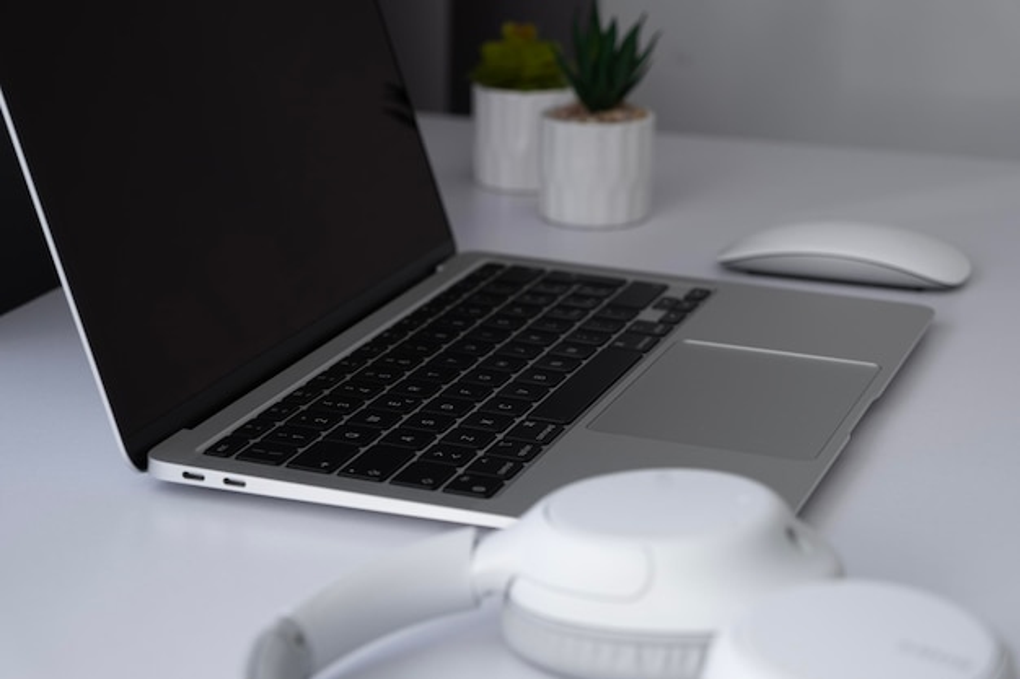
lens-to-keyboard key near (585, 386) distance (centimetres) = 93.3
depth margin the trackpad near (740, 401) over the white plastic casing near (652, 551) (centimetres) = 21.0
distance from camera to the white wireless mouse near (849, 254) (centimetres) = 110.5
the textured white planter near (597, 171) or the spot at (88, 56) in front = spot at (88, 56)
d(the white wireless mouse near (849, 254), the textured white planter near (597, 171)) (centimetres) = 16.5
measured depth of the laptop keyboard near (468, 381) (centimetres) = 93.6
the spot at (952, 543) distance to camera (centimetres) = 83.2
